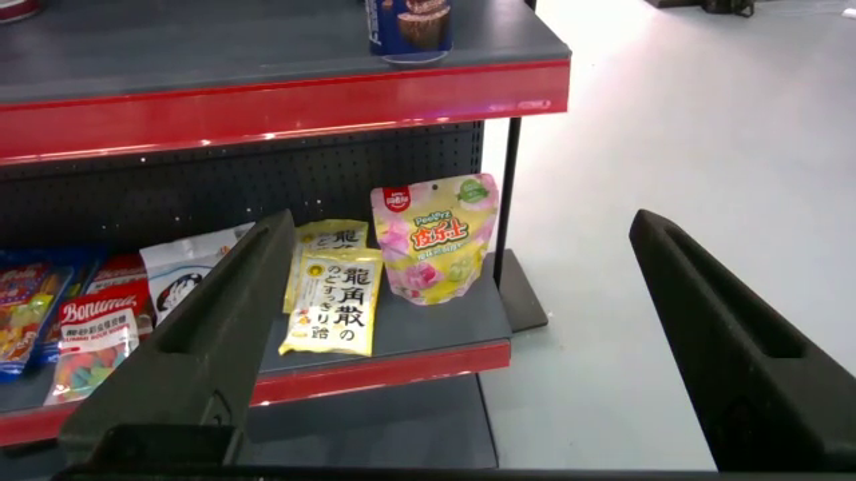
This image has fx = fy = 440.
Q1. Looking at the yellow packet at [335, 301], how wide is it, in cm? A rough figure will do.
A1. Looks like 12 cm.

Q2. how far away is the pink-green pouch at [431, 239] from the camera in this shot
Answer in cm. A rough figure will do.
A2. Maybe 62 cm.

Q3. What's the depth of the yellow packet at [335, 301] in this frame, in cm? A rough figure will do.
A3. The camera is 67 cm from the yellow packet at [335, 301].

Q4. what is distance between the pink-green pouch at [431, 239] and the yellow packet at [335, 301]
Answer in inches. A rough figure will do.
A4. Around 7 in.

